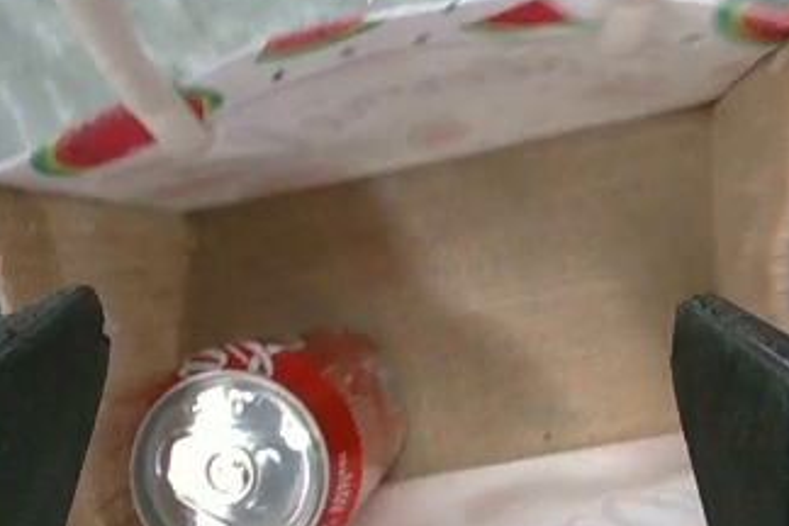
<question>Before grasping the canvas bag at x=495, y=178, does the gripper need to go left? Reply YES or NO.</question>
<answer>NO.</answer>
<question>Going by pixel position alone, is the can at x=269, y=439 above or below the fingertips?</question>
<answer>Below.</answer>
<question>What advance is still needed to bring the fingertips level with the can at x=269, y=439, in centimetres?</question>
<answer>~2.6 cm.</answer>
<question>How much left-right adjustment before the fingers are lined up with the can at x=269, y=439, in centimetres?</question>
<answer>Left by 3.7 cm.</answer>
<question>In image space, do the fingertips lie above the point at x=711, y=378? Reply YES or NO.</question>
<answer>YES.</answer>
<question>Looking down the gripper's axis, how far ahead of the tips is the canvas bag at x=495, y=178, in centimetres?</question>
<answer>~14.9 cm.</answer>
